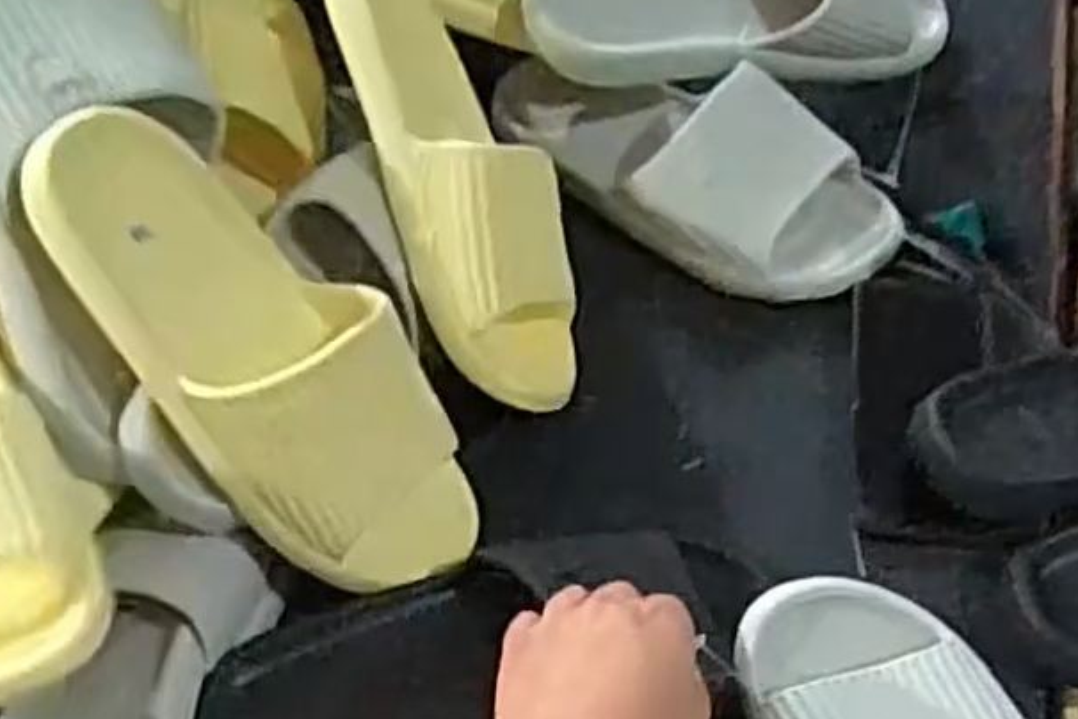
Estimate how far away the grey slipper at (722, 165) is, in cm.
76.8
